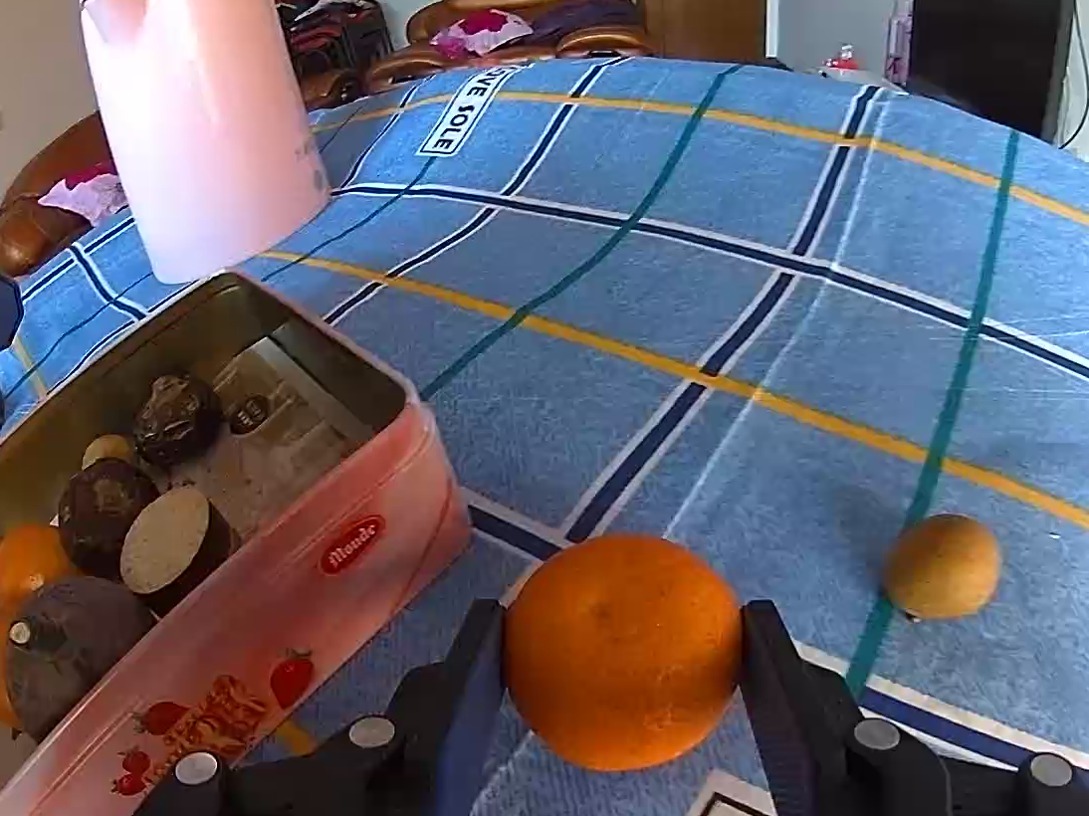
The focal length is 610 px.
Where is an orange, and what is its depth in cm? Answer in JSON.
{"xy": [624, 636], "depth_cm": 9.9}
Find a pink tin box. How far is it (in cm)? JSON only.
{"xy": [282, 627], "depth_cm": 11.4}
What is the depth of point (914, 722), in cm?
11.6
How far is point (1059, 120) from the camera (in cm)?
96.9
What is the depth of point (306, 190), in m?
0.32
